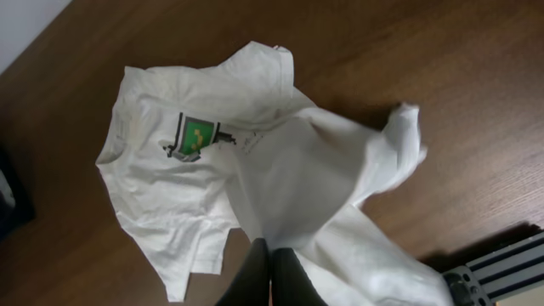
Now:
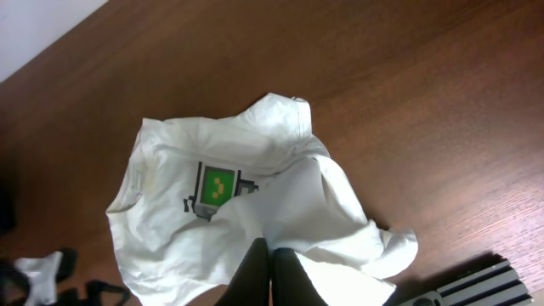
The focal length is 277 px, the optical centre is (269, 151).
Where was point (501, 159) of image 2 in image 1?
[542, 120]
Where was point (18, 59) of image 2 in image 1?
[13, 45]
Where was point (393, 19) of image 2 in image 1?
out of view
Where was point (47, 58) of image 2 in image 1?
[42, 42]
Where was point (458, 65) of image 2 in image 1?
[493, 14]
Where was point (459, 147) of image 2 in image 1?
[492, 110]
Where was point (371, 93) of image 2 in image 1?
[389, 55]
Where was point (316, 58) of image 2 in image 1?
[327, 19]
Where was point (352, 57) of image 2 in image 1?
[367, 15]
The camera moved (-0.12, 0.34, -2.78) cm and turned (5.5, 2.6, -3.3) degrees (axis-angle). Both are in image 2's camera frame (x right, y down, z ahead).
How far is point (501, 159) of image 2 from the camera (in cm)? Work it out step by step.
In image 1: (542, 120)
Lens distortion: small
Without the rotation = (542, 120) rotated by (-5.5, -2.6, 3.3) degrees = (518, 162)
Shift in x = 518 - 501 = 17 px
Pixels from centre = 518 - 269 = 249 px
Depth = (focal length · move right - pixels from centre · move ahead) / shift = (277 · (-0.12) - 249 · (-2.78)) / 17 = (-33.24 - (-692.22)) / 17 = 658.98 / 17 = 38.8 cm
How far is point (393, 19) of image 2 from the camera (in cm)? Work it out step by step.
In image 1: out of view, so can't triangulate
Depth ≈ 44.4 cm
